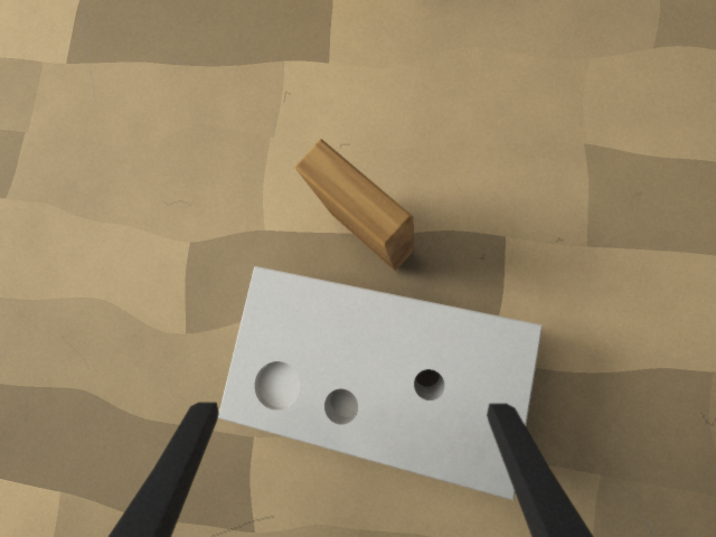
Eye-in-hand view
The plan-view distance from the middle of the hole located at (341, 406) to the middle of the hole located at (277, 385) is 22 mm.
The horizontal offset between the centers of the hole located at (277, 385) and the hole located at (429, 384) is 49 mm.
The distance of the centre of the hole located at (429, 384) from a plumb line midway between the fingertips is 19 mm.
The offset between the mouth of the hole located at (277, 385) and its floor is 4 mm.
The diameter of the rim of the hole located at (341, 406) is 11 mm.
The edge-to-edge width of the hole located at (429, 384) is 10 mm.
